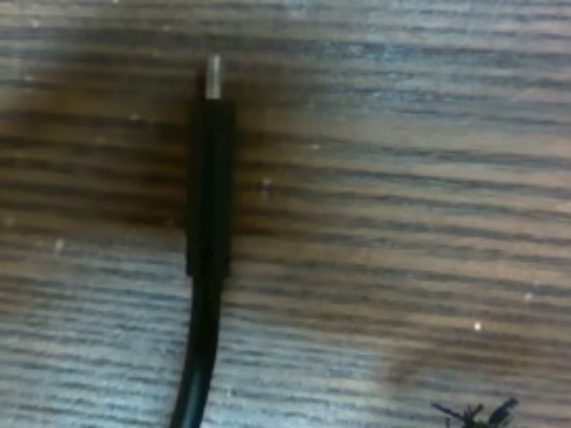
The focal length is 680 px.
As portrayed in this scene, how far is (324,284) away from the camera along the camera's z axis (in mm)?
119

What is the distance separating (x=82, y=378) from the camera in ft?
0.390

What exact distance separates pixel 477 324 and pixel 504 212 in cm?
1.9

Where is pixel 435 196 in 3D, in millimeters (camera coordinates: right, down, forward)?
(23, -3, 117)

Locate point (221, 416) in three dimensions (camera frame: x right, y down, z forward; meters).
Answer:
(-0.012, 0.036, 0.123)

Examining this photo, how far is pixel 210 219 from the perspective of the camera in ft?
0.362

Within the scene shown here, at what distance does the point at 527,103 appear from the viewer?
0.115 metres

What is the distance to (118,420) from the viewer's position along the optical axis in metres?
0.121

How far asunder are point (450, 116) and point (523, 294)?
0.032 metres

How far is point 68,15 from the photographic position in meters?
0.106

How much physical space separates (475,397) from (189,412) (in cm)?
4.9

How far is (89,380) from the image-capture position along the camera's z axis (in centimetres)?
11.9

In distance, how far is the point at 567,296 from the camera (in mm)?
122

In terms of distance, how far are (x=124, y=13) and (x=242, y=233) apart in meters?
0.041

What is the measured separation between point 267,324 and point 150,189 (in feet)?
0.101

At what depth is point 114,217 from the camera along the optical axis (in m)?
0.113

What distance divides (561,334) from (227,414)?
0.188ft

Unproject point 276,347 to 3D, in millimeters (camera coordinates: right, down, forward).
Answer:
(-2, 23, 120)
